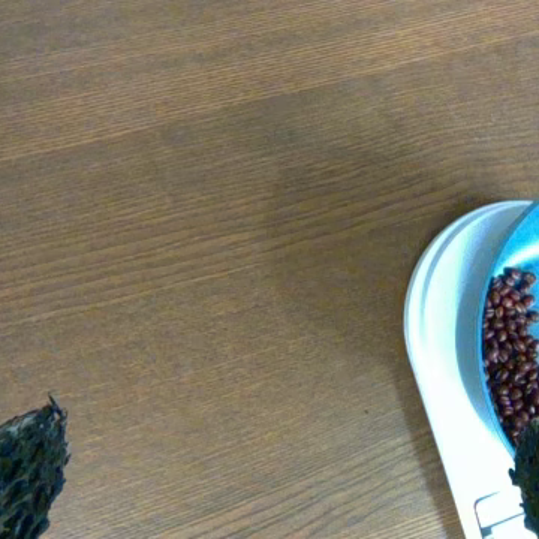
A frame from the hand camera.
Is the scale at (x=454, y=268) leftward or rightward of the gripper?

Right

In the direction the gripper is pointing, how far off is the scale at (x=454, y=268) in inches?

Approx. 7.2 inches

